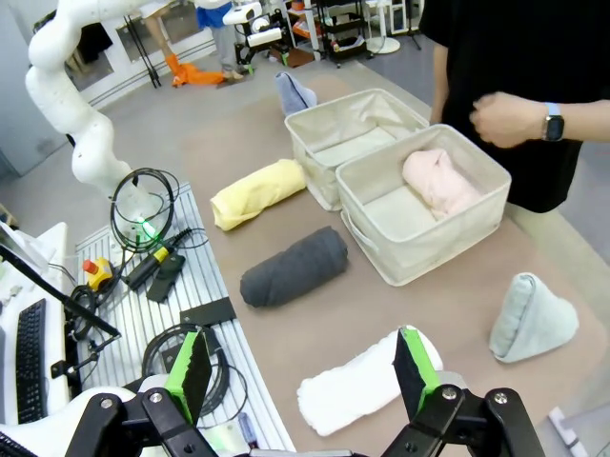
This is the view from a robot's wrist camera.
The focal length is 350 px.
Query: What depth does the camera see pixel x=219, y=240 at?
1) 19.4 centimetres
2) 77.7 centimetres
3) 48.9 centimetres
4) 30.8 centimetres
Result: 2) 77.7 centimetres
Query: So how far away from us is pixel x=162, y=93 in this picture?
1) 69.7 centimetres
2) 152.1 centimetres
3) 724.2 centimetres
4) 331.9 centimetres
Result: 4) 331.9 centimetres
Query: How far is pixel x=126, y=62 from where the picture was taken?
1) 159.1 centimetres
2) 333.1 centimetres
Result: 2) 333.1 centimetres
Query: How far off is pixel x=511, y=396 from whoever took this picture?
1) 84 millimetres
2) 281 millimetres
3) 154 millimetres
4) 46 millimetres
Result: 1) 84 millimetres
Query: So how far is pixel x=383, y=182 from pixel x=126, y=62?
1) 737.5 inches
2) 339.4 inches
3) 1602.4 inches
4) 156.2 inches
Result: 4) 156.2 inches
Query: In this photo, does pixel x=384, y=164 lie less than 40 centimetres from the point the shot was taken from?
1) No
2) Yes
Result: 1) No
